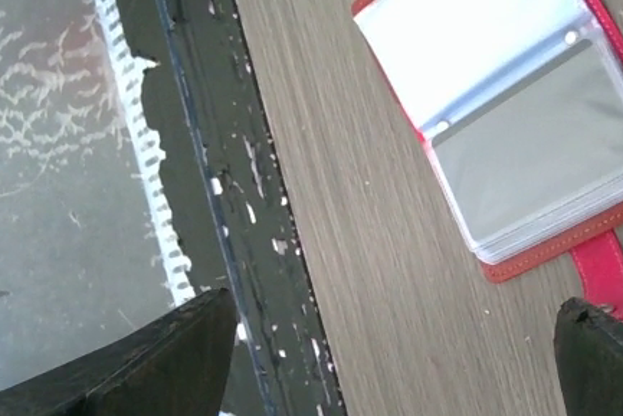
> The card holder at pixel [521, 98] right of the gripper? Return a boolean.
True
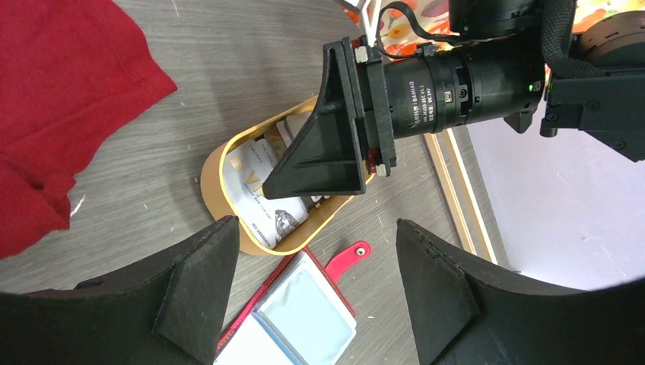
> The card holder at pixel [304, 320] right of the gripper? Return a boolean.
False
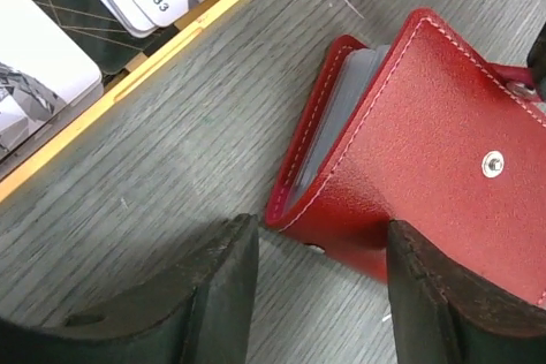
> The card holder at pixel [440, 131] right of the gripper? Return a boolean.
True
